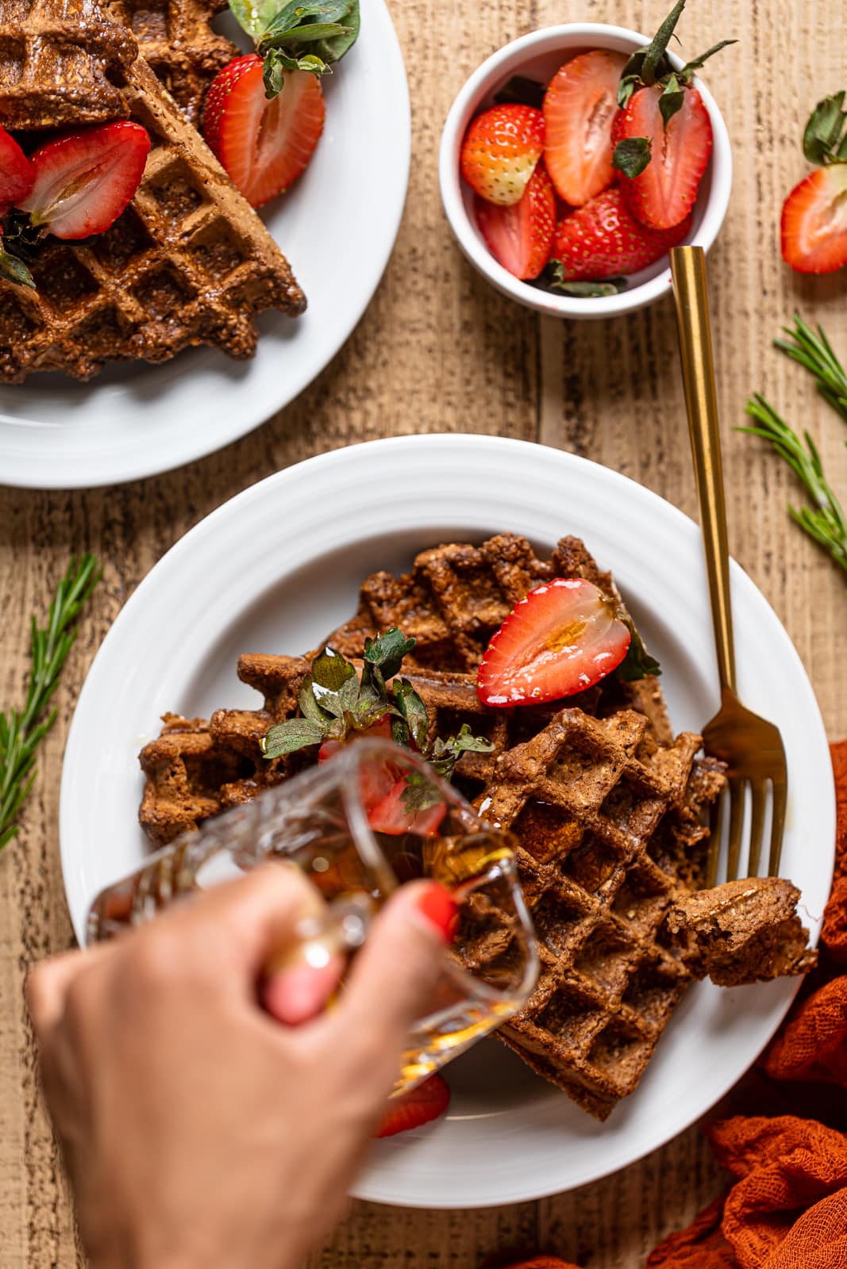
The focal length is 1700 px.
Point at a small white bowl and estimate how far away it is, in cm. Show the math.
Location: (542, 67)
Edge pixels: (494, 55), (654, 298)
Apparent size = sqrt((654 - 494)**2 + (298 - 55)**2) = 291 px
Actual size ~ 9.3 cm
Distance from the camera = focal length * actual size / apparent size = 1700 * 9.3 / 291 = 54.3 cm
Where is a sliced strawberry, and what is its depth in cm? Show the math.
Location: (582, 124)
Edge pixels: (571, 206), (590, 52)
Apparent size = sqrt((590 - 571)**2 + (206 - 52)**2) = 155 px
Actual size ~ 5.0 cm
Distance from the camera = focal length * actual size / apparent size = 1700 * 5.0 / 155 = 54.8 cm
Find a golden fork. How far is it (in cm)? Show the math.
Location: (732, 718)
Edge pixels: (681, 247), (752, 876)
Apparent size = sqrt((752 - 681)**2 + (876 - 247)**2) = 633 px
Actual size ~ 20.3 cm
Distance from the camera = focal length * actual size / apparent size = 1700 * 20.3 / 633 = 54.5 cm
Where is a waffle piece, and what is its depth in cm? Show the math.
Location: (594, 896)
Edge pixels: (583, 714), (598, 1117)
Apparent size = sqrt((598 - 583)**2 + (1117 - 714)**2) = 403 px
Actual size ~ 12.3 cm
Distance from the camera = focal length * actual size / apparent size = 1700 * 12.3 / 403 = 51.9 cm
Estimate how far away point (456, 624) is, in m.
0.53
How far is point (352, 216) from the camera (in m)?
0.55
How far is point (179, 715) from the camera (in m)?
0.55
